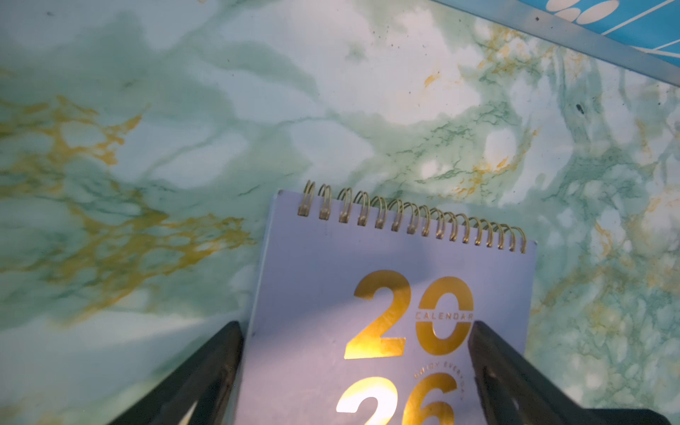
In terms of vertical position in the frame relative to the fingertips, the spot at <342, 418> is further down.
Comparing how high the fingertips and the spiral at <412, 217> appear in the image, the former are lower.
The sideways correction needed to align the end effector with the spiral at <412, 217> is 3.0 centimetres right.
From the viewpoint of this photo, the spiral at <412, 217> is 11.6 centimetres away.
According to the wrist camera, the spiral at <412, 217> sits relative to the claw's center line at 2.8 centimetres up.
